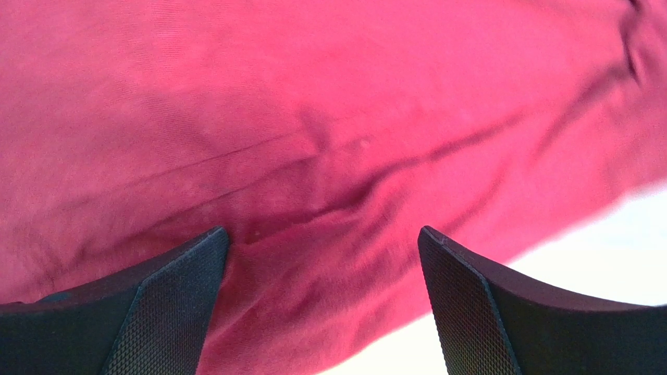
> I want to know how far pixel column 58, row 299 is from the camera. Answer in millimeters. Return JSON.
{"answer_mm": 73}
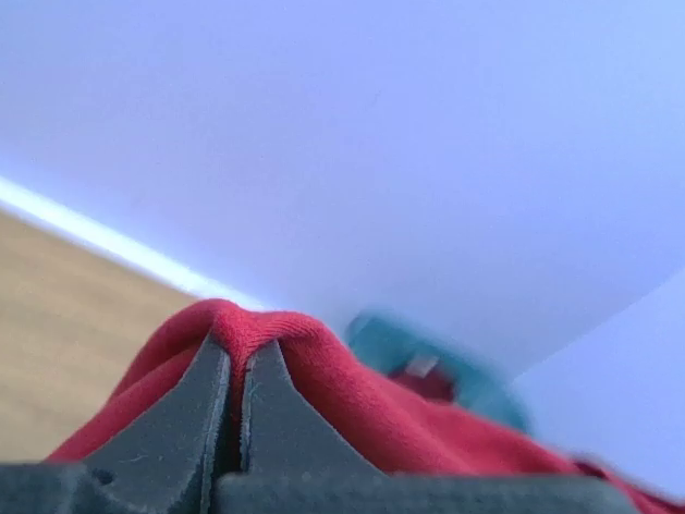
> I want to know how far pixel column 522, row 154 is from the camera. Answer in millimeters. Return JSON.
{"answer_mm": 855}
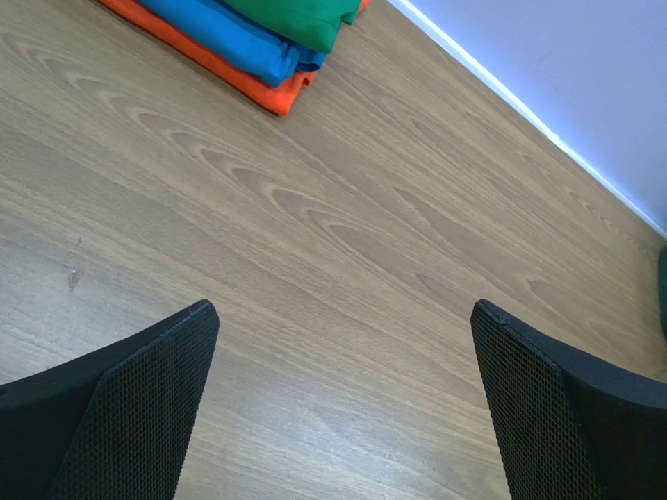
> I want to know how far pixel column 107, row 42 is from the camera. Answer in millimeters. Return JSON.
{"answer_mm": 353}
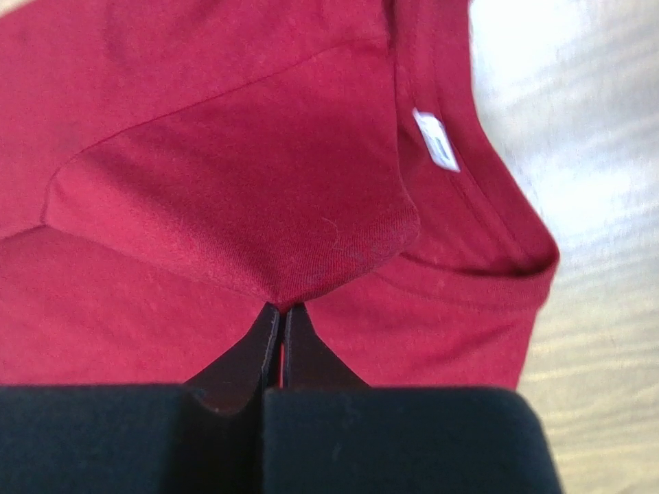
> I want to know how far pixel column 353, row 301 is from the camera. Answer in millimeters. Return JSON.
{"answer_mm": 267}
